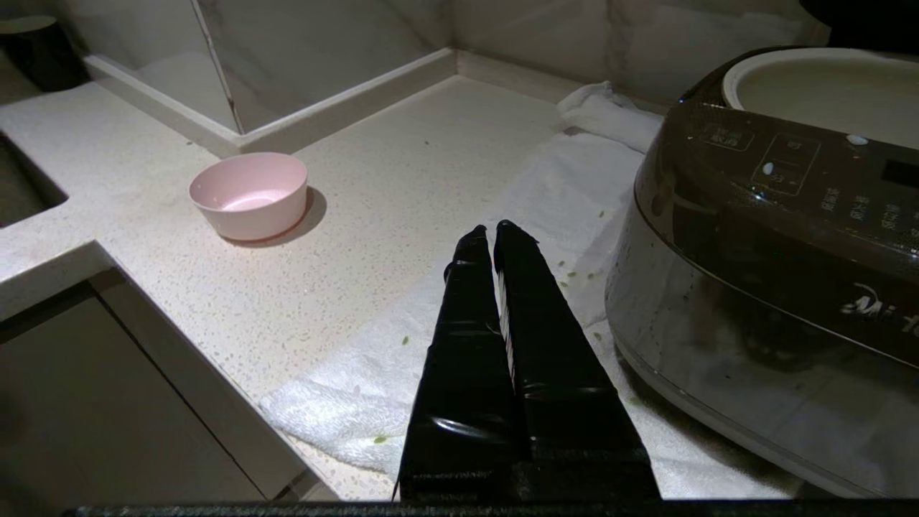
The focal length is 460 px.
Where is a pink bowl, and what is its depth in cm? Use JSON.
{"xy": [247, 192], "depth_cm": 54.0}
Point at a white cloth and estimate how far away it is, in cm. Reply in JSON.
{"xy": [342, 408], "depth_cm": 33.8}
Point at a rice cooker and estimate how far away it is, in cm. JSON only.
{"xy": [764, 278], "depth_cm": 20.3}
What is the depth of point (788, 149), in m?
0.21
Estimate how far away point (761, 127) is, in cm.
22.7
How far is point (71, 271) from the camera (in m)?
0.49
